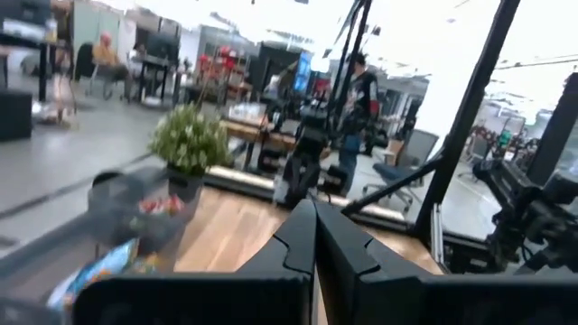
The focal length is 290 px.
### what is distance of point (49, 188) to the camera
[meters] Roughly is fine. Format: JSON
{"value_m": 2.4}

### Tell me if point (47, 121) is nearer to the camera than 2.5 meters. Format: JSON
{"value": false}

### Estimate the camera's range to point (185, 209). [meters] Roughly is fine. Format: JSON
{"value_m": 0.6}

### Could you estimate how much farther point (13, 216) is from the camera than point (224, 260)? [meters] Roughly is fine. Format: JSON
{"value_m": 1.5}

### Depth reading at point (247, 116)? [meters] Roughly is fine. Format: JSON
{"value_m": 2.2}

